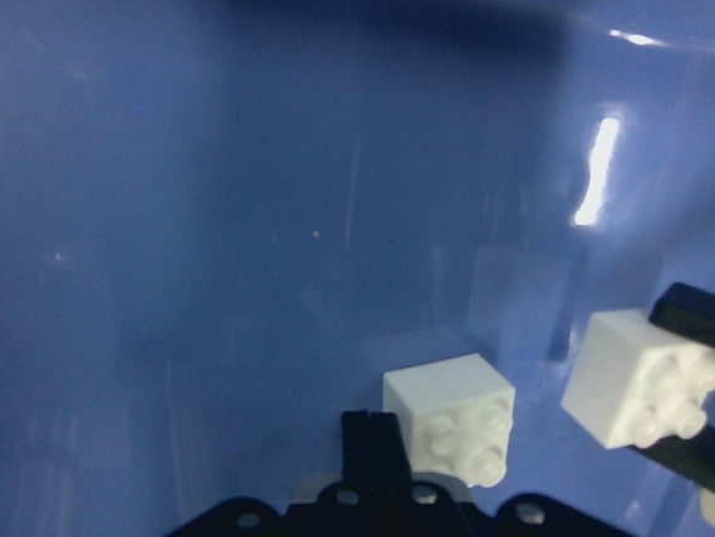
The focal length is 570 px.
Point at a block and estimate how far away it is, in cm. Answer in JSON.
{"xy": [453, 404], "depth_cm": 15.5}
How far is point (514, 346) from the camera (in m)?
0.185
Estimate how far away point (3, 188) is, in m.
0.118
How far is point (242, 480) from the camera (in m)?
0.166
